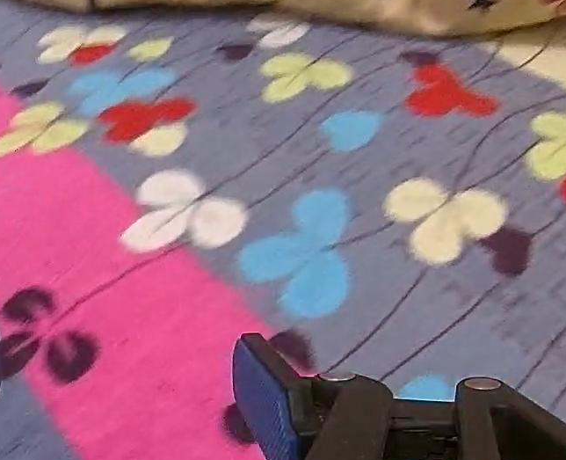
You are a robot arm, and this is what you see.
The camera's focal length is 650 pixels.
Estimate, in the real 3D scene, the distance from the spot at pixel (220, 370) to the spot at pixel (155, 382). About 30 millimetres, straight-line.
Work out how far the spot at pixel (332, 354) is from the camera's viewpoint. 304 millimetres or so.
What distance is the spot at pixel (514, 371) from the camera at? 300 millimetres or so.
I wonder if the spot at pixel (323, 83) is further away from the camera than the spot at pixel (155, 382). Yes.
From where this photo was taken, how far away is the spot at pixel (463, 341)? Approximately 312 millimetres.
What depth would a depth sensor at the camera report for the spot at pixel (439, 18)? I'd estimate 501 millimetres.
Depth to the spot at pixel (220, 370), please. I'd estimate 297 millimetres.
